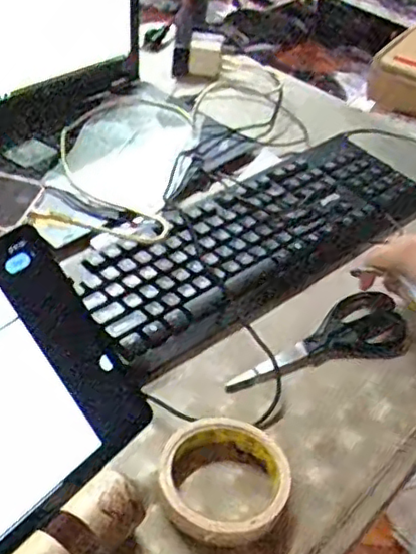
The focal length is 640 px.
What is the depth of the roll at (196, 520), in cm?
44.8
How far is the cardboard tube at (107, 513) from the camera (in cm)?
40.9
